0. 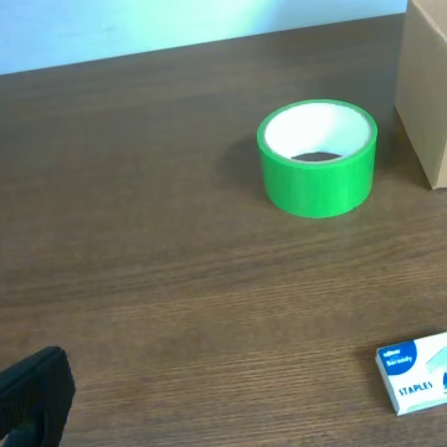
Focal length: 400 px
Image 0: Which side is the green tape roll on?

right

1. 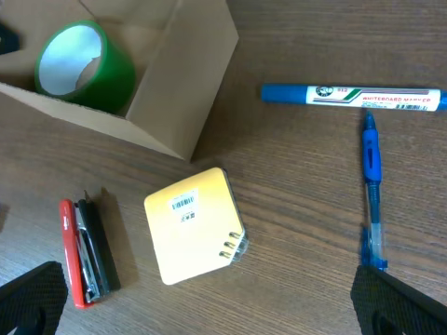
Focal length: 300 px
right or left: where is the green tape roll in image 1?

left

